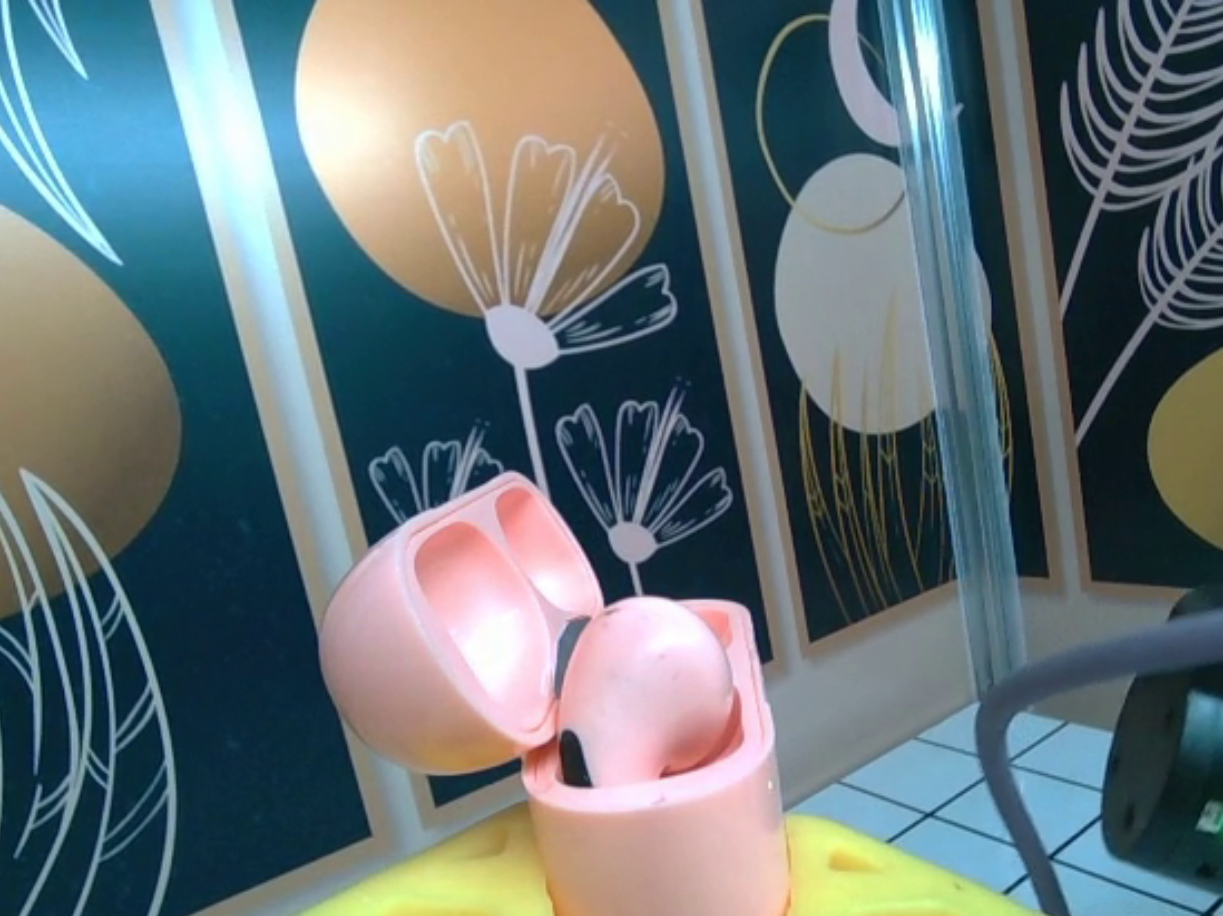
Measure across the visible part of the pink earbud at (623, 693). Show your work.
True size ≈ 1.5 cm
Edge pixels: (558, 710), (729, 667)
Size in pixels = sqrt((729 - 558)^2 + (710 - 667)^2) = 176 px
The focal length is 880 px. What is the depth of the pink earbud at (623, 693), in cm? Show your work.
Distance from the camera = focal length * true size / size in pixels = 880 * 1.5 / 176 = 7.5 cm
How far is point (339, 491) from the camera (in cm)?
54.9
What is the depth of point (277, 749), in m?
0.533
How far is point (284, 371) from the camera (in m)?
0.527
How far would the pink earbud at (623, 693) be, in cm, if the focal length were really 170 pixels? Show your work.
Distance from the camera = focal length * true size / size in pixels = 170 * 1.5 / 176 = 1.4 cm
